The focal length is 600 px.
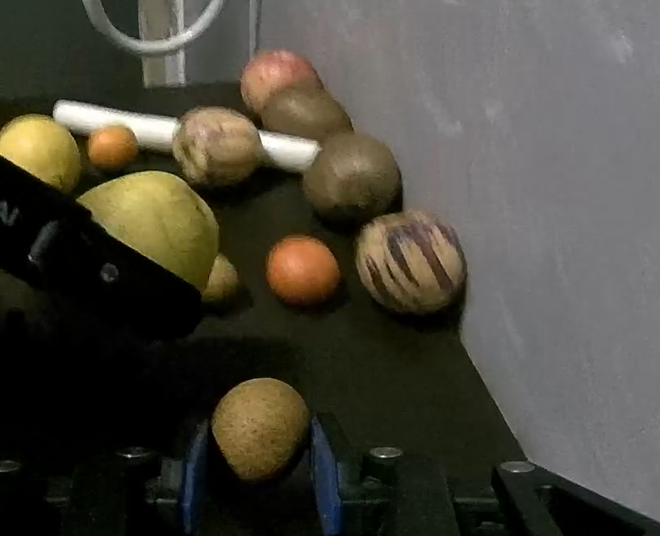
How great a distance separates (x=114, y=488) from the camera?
8.2cm

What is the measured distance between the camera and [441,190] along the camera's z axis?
12.04 inches

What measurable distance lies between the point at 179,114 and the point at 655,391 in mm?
427

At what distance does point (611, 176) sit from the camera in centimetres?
18.4

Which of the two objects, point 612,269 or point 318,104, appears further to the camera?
point 318,104

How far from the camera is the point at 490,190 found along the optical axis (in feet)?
0.856

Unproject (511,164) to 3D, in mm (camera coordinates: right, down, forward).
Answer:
(76, -43, 243)

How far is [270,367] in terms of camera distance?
0.261 meters

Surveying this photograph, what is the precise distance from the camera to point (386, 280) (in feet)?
0.900

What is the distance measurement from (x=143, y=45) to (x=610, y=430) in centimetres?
65.1

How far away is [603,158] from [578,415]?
93 mm

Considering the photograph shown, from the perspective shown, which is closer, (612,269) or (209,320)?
(612,269)

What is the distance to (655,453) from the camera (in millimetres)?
168

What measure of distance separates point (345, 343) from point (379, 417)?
4.6cm

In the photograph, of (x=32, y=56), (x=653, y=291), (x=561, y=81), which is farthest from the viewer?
(x=32, y=56)

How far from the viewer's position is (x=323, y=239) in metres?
0.349

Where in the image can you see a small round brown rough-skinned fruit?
(260, 427)

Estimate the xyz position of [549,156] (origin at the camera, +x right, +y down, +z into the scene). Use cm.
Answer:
(8.3, -4.1, 21.5)
